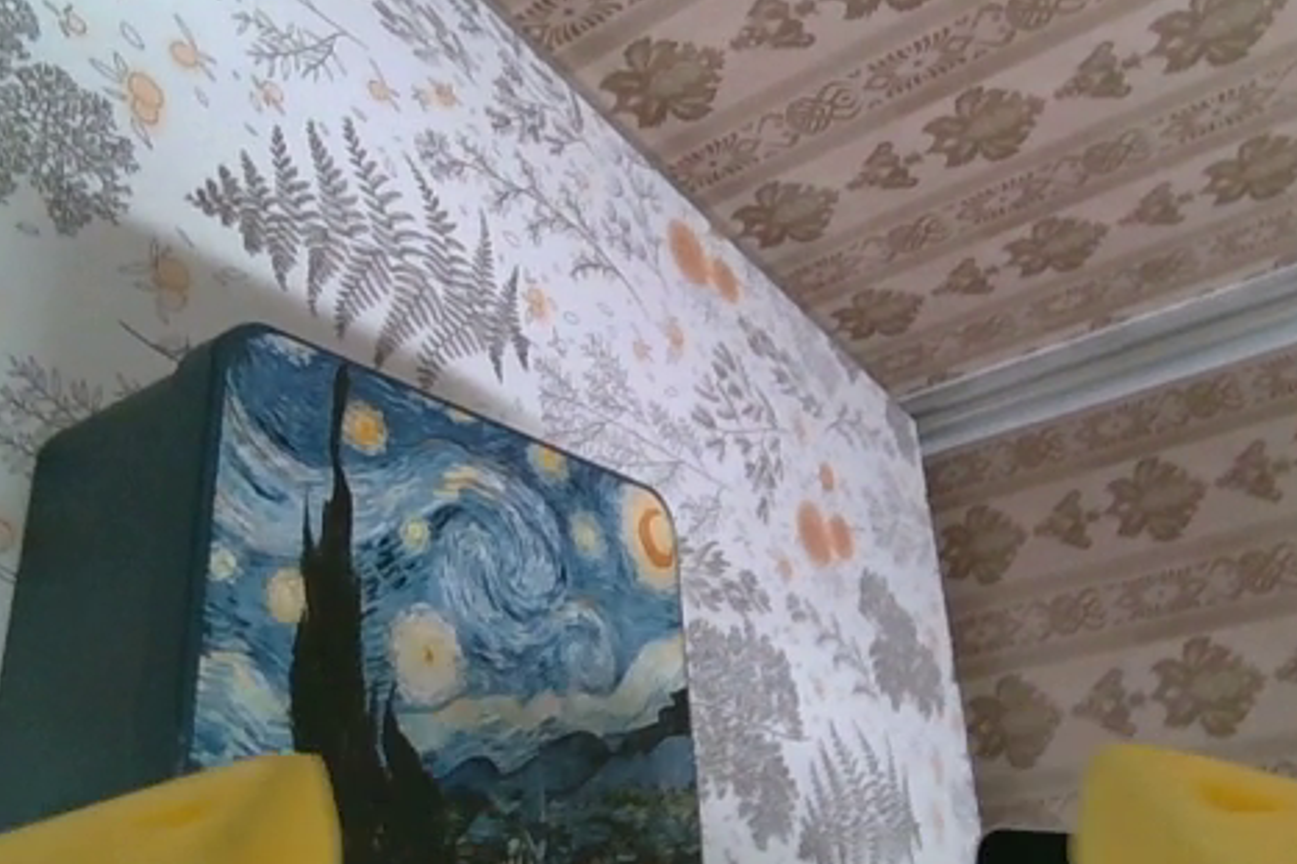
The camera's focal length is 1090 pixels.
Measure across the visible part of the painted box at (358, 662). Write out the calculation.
True size ≈ 19.0 cm
Endpoints: (26, 546), (694, 781)
Size in pixels = √((694 − 26)² + (781 − 546)²) = 708 px
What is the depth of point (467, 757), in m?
0.25
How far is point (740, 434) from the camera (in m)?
0.60
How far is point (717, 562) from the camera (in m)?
0.54
